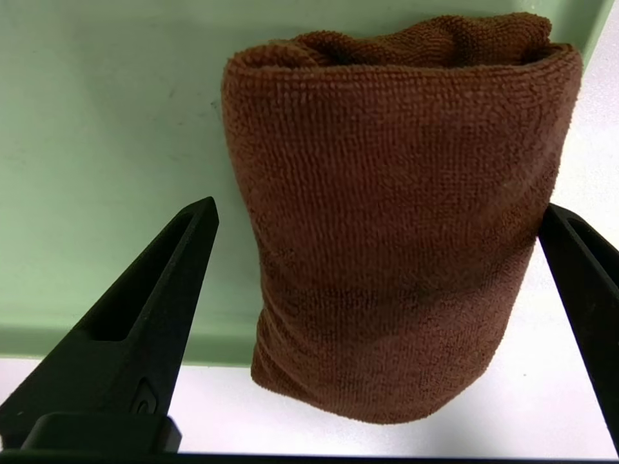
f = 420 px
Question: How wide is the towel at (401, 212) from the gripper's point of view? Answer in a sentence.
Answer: Edge to edge, the towel at (401, 212) spans 0.074m.

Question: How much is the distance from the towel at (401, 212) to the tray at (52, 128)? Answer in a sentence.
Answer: A straight line from the towel at (401, 212) to the tray at (52, 128) would be 0.122m long.

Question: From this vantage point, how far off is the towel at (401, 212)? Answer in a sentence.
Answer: The camera's distance to the towel at (401, 212) comes out to 0.091m.

